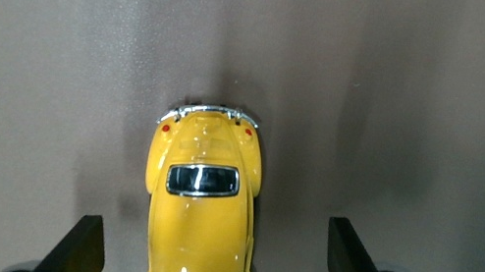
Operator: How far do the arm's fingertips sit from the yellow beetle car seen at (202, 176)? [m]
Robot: The gap between the jaw tips and the yellow beetle car seen at (202, 176) is about 0.041m.
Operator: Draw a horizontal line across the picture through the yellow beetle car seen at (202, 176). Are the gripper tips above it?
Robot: No.
